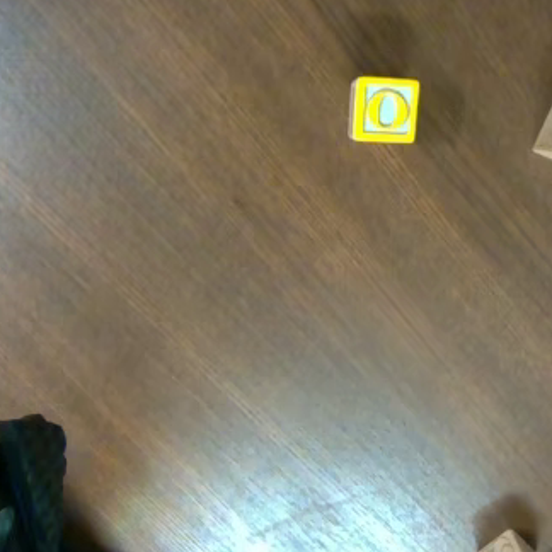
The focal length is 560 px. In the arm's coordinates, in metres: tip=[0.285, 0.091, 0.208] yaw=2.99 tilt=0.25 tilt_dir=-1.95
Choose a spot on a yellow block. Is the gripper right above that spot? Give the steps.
Yellow block: pixel (382, 96)
Going straight down, the gripper lands at: (311, 228)
Offset right in the picture ≈ 0.034 m
Offset up in the picture ≈ 0.070 m
Picture right, in the arm's axes = (cos(yaw), sin(yaw)) = (cos(2.99), sin(2.99)) = (-0.989, 0.151)
Picture up, in the arm's axes = (-sin(yaw), cos(yaw)) = (-0.151, -0.989)
Move = offset right × picture right + offset up × picture up = 0.034 × (-0.989, 0.151) + 0.070 × (-0.151, -0.989) = (-0.044, -0.064) m
Target = tip + move = (0.285, 0.091) + (-0.044, -0.064) = (0.241, 0.027) m
Distance to move = √((-0.044)² + (-0.064)²) = 0.078 m
Lined up (within 0.02 m)? 0.078 ≥ 0.02, so no
